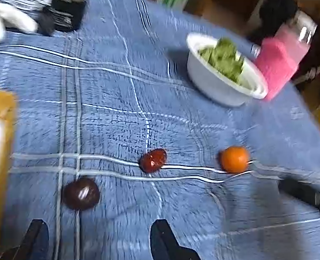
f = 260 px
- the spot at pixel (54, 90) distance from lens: 260 mm
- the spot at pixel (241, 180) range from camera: 303 mm
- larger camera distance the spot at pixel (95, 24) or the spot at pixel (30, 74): the spot at pixel (95, 24)
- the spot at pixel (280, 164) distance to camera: 375 mm
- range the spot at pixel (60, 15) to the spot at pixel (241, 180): 330 mm
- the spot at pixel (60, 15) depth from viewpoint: 335 mm
